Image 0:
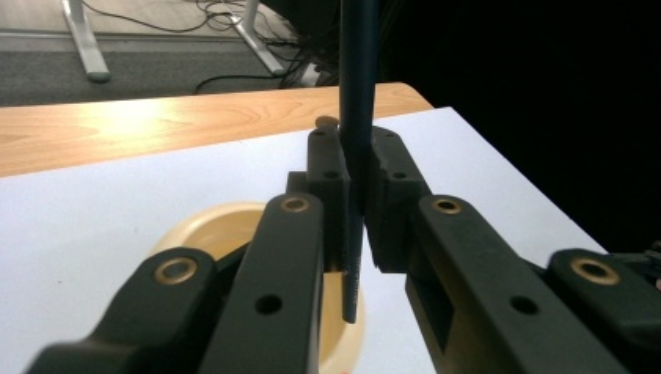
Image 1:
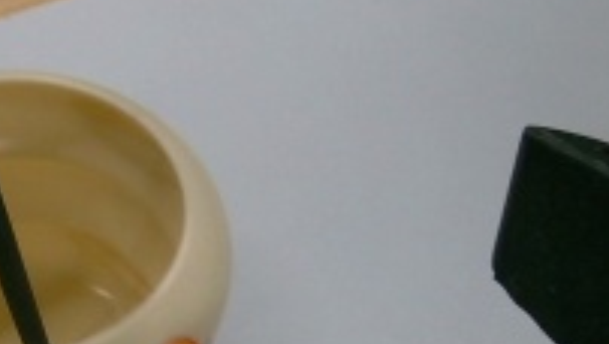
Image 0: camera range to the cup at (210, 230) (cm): 15.6
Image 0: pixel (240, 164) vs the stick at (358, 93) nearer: stick at (358, 93)
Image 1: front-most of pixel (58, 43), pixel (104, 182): pixel (104, 182)
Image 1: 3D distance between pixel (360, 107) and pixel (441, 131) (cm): 4.3
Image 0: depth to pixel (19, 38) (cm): 120.5
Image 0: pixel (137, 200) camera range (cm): 25.7
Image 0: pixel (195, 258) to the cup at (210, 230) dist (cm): 9.7
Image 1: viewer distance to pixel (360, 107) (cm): 35.0
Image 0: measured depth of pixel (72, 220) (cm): 22.8
